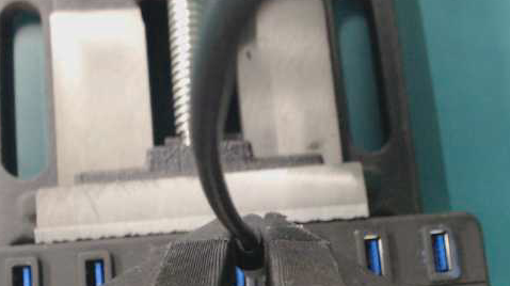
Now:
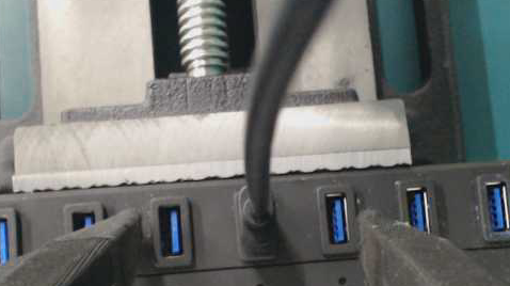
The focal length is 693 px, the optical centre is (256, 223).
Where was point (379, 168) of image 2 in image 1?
[341, 220]
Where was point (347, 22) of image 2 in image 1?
[316, 94]
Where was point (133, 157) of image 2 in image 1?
[136, 212]
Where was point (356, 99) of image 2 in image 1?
[322, 162]
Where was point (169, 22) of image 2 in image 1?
[165, 95]
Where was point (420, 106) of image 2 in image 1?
[380, 165]
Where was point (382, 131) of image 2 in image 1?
[343, 189]
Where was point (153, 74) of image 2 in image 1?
[152, 142]
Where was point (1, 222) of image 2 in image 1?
[25, 268]
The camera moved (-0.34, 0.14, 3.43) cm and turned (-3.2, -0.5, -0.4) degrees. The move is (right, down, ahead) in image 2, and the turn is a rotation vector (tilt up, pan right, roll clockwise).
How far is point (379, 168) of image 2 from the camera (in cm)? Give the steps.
Same point in image 1: (341, 220)
Lens distortion: small
Corrected for the turn = (341, 220) rotated by (3.2, 0.5, 0.4) degrees = (347, 182)
Shift in x = 347 - 379 = -32 px
Pixels from centre = 347 - 256 = 91 px
Depth = (focal length · move right - pixels from centre · move ahead) / shift = (693 · (-0.34) - 91 · 3.43) / (-32) = (-235.62 - 312.13) / (-32) = -547.75 / (-32) = 17.1 cm
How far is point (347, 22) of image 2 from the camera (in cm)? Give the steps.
Same point in image 1: (316, 94)
Lens distortion: small
Corrected for the turn = (316, 94) rotated by (3.2, 0.5, 0.4) degrees = (324, 54)
Shift in y = 54 - 22 = 32 px
Pixels from centre = 54 - 223 = -169 px
Depth = (focal length · move down - pixels from centre · move ahead) / shift = (693 · 0.14 - (-169) · 3.43) / 32 = (97.02 - (-579.67)) / 32 = 676.69 / 32 = 21.1 cm
